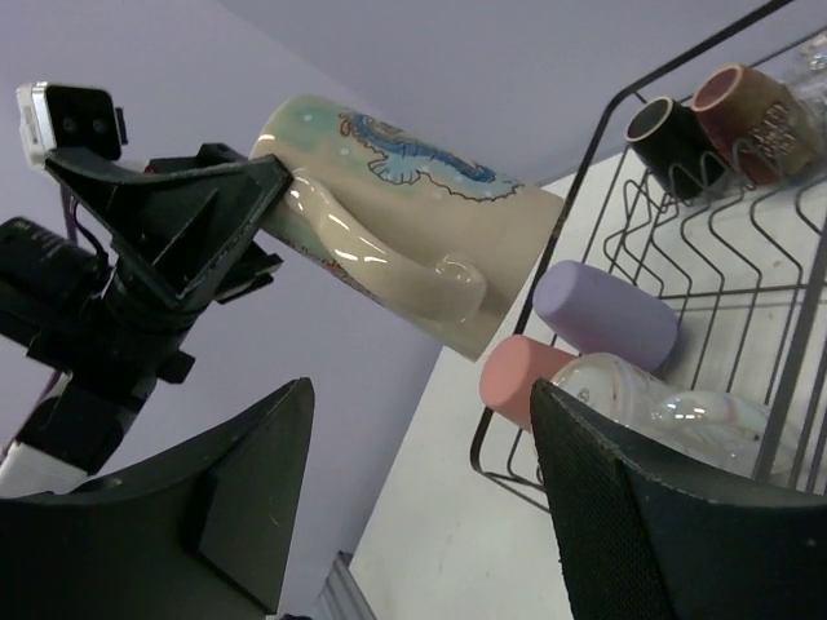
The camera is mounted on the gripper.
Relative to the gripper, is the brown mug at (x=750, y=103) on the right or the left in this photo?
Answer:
right
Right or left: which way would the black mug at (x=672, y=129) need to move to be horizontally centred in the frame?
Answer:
left
